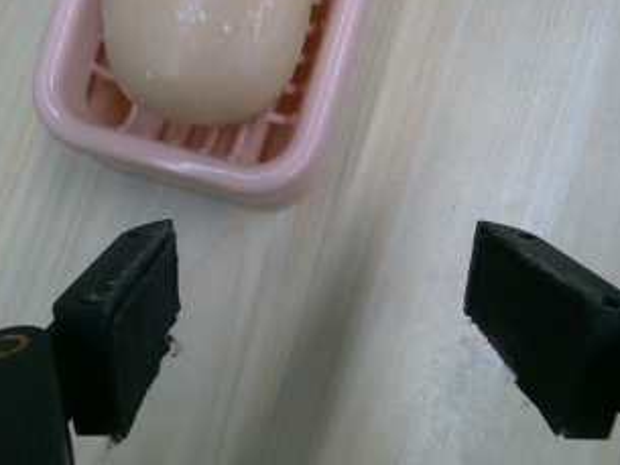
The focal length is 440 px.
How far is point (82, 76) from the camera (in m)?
0.13
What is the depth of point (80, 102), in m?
0.13
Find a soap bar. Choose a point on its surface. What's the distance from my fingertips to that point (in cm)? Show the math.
Where the fingertips would meet: pixel (322, 250), depth ≈ 11.4 cm
Soap bar: pixel (204, 33), depth ≈ 11.0 cm
Forward = object depth - fingertip depth = 11.0 - 11.4 = -0.4 cm
Right of the fingertips ≈ -3.0 cm
Down from the fingertips ≈ -5.4 cm
Distance = √(forward² + right² + down²) = √((-0.4)² + (-3.0)² + (-5.4)²) = 6.2 cm
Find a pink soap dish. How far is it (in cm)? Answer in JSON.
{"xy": [253, 161], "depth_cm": 12.8}
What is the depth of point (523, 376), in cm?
8.1
